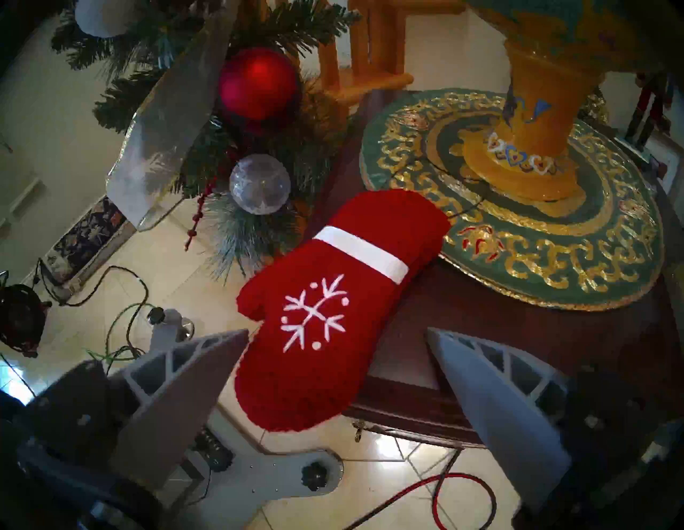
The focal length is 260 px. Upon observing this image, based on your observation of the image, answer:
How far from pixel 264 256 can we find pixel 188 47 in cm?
31.5

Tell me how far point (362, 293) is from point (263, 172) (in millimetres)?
260

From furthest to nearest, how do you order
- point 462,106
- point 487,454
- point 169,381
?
point 487,454
point 462,106
point 169,381

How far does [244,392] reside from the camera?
0.10 metres

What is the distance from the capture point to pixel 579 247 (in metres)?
0.13

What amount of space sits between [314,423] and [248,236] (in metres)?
0.33

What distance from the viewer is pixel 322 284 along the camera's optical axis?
0.387 ft

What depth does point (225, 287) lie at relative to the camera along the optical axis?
98.1 centimetres

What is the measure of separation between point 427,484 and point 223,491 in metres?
0.51

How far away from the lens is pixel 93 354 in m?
0.85

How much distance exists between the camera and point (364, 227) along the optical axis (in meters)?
0.13

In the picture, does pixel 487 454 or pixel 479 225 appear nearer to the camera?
pixel 479 225

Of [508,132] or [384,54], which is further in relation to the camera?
[384,54]

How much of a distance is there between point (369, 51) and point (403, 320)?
0.77m

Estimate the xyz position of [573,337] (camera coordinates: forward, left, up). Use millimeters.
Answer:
(108, -116, -37)

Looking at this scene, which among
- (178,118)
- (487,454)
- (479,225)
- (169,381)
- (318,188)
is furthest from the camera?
(487,454)

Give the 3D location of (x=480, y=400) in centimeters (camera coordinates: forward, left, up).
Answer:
(7.2, -4.3, -4.2)

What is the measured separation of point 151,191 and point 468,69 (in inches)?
32.85

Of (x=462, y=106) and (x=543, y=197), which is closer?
(x=543, y=197)

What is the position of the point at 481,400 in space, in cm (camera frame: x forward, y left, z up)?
(7.2, -4.3, -4.2)

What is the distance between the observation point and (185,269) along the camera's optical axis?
1.05 meters

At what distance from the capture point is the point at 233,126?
237 mm

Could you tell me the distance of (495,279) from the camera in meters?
0.13
